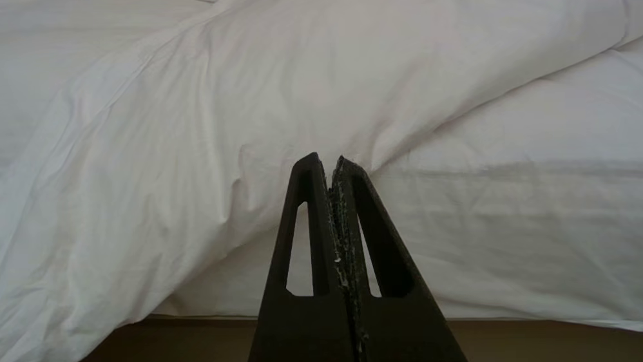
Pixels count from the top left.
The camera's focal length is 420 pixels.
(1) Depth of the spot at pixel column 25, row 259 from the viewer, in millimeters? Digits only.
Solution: 363
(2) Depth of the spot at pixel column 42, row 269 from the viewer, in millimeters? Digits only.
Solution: 359
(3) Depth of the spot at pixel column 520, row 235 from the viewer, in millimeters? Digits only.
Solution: 466
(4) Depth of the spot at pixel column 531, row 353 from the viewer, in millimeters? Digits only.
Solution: 702
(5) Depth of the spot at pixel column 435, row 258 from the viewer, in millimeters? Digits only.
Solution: 475
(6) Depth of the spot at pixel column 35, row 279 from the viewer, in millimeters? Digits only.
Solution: 359
